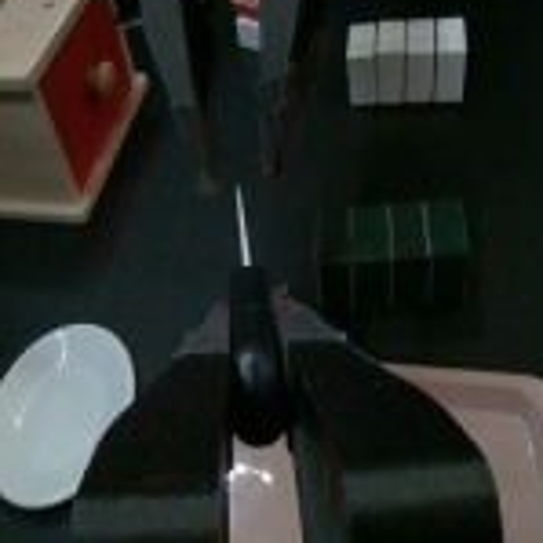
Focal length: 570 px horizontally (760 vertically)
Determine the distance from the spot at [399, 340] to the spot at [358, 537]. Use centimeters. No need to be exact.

28cm.

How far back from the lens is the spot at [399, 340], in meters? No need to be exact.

0.34m.

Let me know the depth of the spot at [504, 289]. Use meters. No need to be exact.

0.35m.

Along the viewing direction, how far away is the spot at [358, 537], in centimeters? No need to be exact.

7cm.

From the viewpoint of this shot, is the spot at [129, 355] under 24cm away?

No.

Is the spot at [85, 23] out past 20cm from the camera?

Yes.

